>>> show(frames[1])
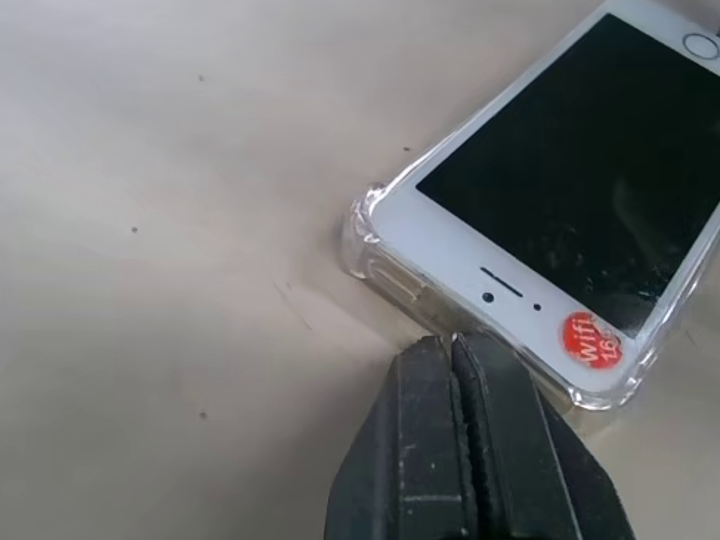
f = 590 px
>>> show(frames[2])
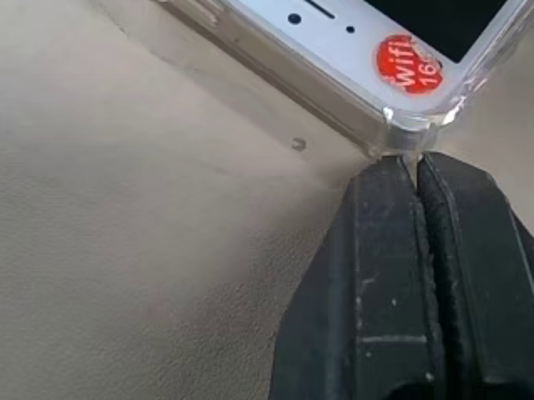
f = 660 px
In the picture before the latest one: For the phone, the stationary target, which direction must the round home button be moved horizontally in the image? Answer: left
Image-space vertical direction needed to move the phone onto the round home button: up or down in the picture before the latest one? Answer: up
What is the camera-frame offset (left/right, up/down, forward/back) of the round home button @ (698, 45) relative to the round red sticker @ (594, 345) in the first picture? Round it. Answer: right 4 cm, up 8 cm, forward 5 cm
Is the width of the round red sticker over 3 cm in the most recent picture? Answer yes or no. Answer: no
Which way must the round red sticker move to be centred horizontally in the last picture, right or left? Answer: left
